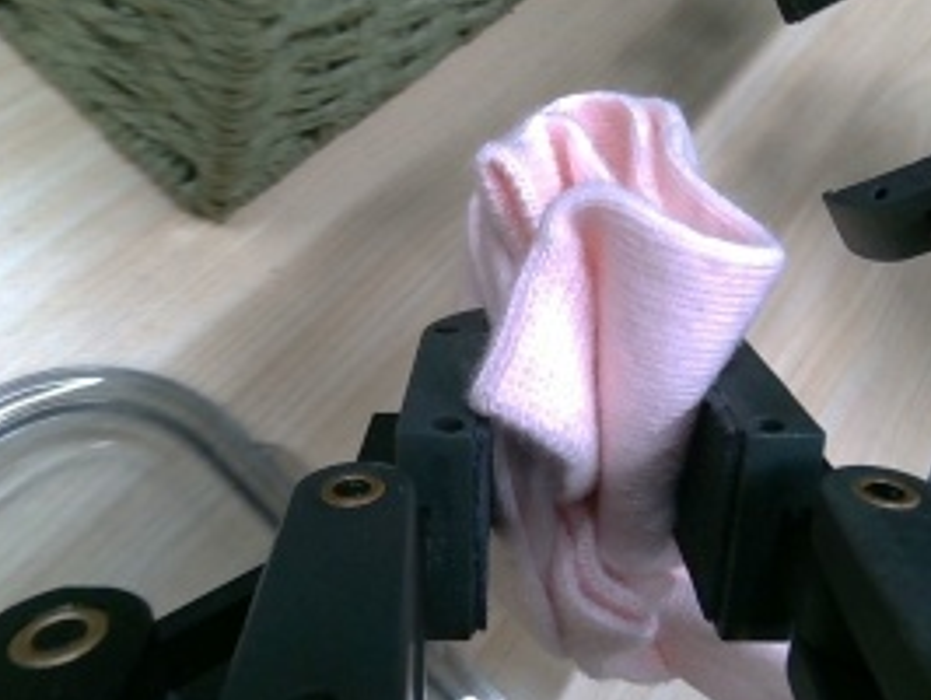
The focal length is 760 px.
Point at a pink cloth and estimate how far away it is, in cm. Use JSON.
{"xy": [624, 267], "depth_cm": 8.4}
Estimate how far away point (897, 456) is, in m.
0.216
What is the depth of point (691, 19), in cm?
25.2
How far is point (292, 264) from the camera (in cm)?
16.3
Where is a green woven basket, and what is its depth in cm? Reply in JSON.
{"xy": [222, 57], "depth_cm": 11.6}
